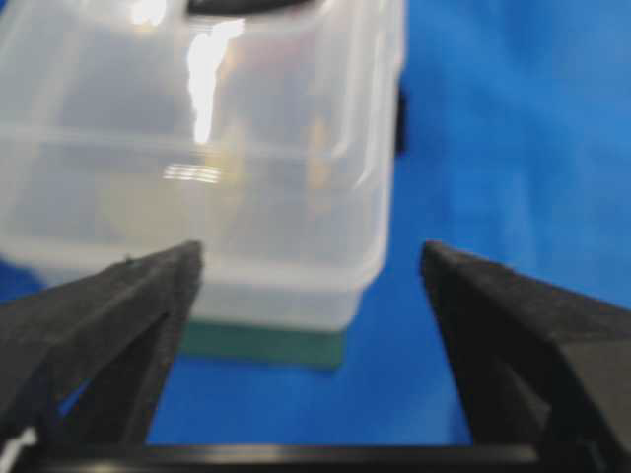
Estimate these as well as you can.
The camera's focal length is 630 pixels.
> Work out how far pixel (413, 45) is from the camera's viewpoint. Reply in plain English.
Looks like 18.5 inches.
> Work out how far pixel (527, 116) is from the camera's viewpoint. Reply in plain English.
Looks like 17.0 inches.
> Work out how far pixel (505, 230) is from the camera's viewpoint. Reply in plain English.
Looks like 15.1 inches.
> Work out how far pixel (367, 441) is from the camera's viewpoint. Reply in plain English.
Looks like 12.4 inches.
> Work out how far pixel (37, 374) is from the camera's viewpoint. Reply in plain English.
Looks like 3.5 inches.
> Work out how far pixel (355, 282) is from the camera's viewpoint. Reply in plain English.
Looks like 11.0 inches.
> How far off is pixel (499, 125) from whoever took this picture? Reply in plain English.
The camera is 16.9 inches from pixel (499, 125).
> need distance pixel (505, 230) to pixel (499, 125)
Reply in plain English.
Estimated: 3.4 inches.
